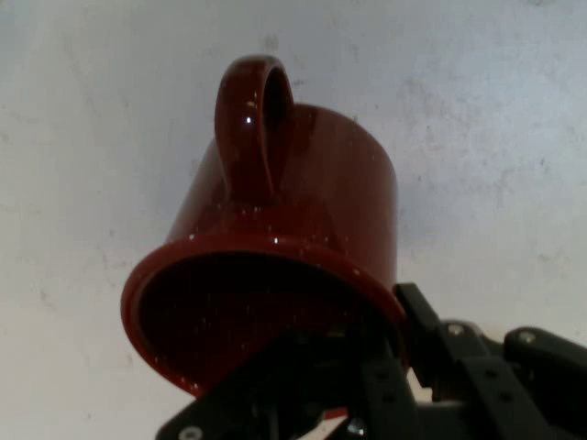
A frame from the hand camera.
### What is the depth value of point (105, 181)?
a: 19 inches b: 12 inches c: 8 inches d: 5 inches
b

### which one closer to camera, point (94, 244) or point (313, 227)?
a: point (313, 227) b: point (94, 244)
a

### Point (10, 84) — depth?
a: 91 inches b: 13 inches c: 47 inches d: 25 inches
b

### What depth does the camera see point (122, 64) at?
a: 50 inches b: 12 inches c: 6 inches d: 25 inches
b

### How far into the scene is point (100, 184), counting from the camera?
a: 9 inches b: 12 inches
b

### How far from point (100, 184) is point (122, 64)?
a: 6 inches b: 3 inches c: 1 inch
b

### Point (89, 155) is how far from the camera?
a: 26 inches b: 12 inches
b

